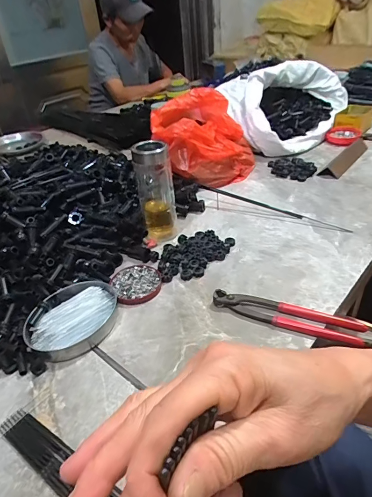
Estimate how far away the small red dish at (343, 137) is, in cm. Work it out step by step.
Edge pixels: (325, 136), (361, 136)
Actual size ~ 10.3 cm
Size in pixels = 361 - 325 = 36 px
Focal length ~ 350 px
Distance from the camera = focal length * actual size / size in pixels = 350 * 10.3 / 36 = 100.1 cm
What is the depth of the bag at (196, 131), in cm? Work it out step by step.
Edge pixels: (178, 96), (224, 186)
Actual size ~ 25.4 cm
Size in pixels = sqrt((224 - 178)**2 + (186 - 96)**2) = 101 px
Distance from the camera = focal length * actual size / size in pixels = 350 * 25.4 / 101 = 88.0 cm
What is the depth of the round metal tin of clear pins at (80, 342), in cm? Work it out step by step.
Edge pixels: (27, 346), (115, 293)
Actual size ~ 14.8 cm
Size in pixels = sqrt((115 - 27)**2 + (346 - 293)**2) = 103 px
Distance from the camera = focal length * actual size / size in pixels = 350 * 14.8 / 103 = 50.3 cm
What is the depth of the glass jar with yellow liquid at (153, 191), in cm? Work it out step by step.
Edge pixels: (148, 140), (164, 241)
Actual size ~ 18.6 cm
Size in pixels = sqrt((164 - 148)**2 + (241 - 140)**2) = 102 px
Distance from the camera = focal length * actual size / size in pixels = 350 * 18.6 / 102 = 63.8 cm
